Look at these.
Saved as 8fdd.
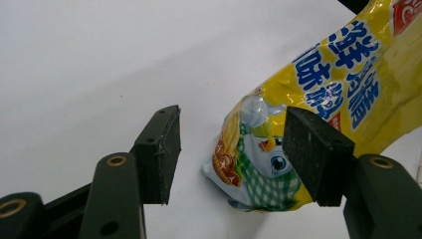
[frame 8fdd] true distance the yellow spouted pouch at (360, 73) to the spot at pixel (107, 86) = 20.9 centimeters
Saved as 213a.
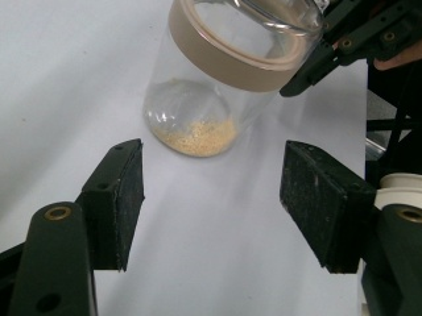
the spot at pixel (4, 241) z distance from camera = 13.9 centimeters
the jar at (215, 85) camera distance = 16.9 centimeters
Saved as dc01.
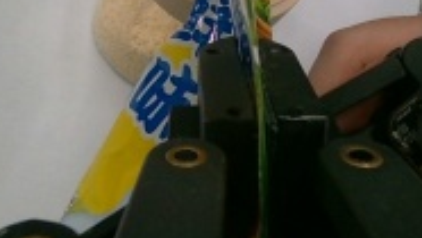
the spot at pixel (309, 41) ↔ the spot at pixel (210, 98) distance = 24.9 centimeters
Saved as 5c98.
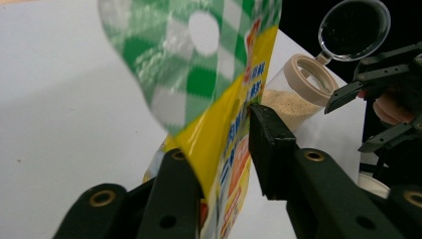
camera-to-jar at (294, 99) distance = 28.0 centimeters
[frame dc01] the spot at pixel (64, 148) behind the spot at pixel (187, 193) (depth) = 17.3 centimeters
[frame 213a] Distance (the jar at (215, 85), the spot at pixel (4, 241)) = 14.4 centimeters
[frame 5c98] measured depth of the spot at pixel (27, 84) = 21.3 centimeters
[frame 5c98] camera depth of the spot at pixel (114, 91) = 25.1 centimeters
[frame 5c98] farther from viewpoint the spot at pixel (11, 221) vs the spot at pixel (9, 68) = the spot at pixel (9, 68)
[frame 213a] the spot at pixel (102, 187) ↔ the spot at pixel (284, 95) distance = 17.5 centimeters
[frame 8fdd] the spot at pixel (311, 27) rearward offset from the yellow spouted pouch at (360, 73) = 30.2 centimeters
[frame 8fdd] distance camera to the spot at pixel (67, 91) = 20.0 centimeters
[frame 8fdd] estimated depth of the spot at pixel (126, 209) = 5.1 centimeters
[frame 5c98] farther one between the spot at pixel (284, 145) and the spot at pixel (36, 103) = the spot at pixel (36, 103)
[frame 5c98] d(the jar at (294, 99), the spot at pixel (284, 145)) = 22.4 centimeters
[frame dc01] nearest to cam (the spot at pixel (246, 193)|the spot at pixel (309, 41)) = the spot at pixel (246, 193)
